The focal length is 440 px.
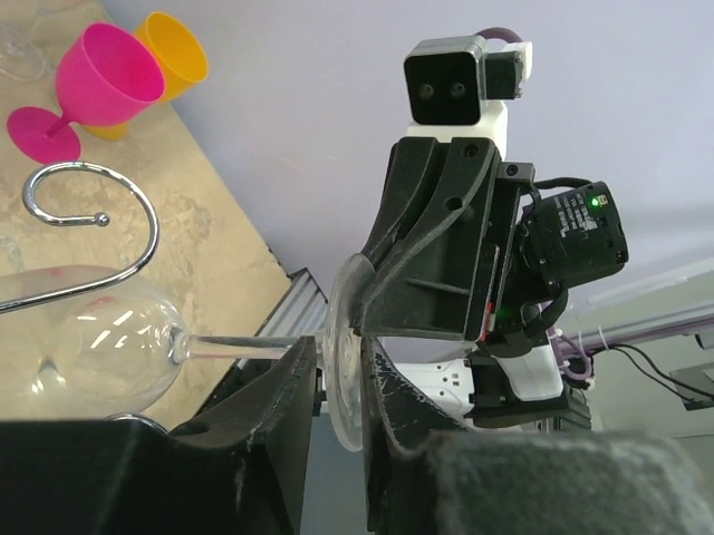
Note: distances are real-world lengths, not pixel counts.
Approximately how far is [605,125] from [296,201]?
502mm

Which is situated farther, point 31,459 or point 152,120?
point 152,120

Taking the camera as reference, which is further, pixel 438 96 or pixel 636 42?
pixel 636 42

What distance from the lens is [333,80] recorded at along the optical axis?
2.146 ft

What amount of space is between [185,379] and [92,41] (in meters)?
0.394

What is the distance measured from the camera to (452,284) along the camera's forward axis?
0.214 metres

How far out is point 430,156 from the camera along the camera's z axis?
21.9 centimetres

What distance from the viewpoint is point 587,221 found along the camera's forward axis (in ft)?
0.883

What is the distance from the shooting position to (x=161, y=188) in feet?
2.055

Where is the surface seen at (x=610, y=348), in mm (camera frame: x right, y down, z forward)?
(399, 124, 692)

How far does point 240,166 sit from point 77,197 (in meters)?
0.293

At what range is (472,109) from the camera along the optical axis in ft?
0.775

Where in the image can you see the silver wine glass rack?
(103,220)

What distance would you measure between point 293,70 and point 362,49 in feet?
0.362

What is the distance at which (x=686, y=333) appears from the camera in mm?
648

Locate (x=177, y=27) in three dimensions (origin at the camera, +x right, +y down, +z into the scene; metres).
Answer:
(-0.222, -0.294, 0.516)

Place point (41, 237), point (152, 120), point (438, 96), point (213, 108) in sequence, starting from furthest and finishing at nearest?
point (213, 108), point (152, 120), point (41, 237), point (438, 96)

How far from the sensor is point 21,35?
0.521 meters
